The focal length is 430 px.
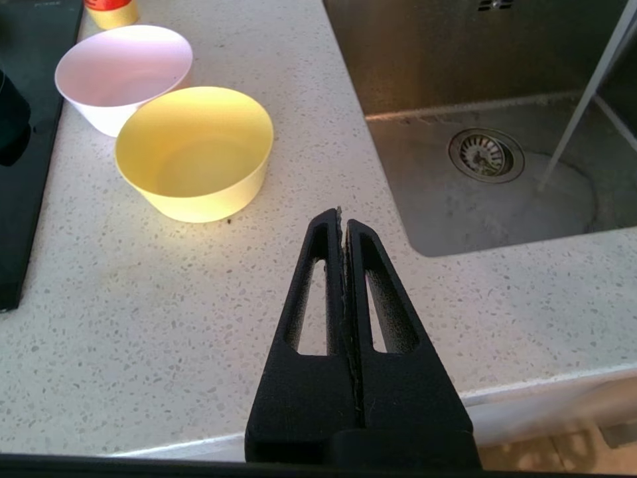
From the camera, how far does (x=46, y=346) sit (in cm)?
27.9

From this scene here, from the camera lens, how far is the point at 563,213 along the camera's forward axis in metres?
0.592

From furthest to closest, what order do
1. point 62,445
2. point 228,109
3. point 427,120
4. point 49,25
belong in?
point 427,120 → point 49,25 → point 228,109 → point 62,445

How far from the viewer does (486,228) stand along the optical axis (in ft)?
1.878

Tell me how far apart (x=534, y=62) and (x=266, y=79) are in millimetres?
489

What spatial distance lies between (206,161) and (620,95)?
0.675 m

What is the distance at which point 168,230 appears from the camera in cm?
32.9

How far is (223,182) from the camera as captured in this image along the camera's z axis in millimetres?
342

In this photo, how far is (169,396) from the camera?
26.2cm

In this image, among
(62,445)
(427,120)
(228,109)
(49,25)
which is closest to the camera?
(62,445)

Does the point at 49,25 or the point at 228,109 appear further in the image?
the point at 49,25

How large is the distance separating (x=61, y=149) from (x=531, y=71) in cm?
67.7

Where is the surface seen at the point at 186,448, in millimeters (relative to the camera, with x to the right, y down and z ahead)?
(-78, 123, 248)

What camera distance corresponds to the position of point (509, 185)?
61.6cm

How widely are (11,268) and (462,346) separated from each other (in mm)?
321

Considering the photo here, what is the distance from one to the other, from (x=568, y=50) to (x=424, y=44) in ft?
0.773

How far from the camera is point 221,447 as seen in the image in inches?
10.04

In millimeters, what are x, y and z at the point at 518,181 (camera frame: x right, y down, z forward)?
(280, -81, 620)

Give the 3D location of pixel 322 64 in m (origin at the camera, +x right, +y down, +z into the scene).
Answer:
(0.004, -0.170, 0.425)

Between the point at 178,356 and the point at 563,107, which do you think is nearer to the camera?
the point at 178,356

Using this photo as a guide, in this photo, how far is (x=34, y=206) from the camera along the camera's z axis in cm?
33.9

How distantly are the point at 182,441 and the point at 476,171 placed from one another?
1.747 ft
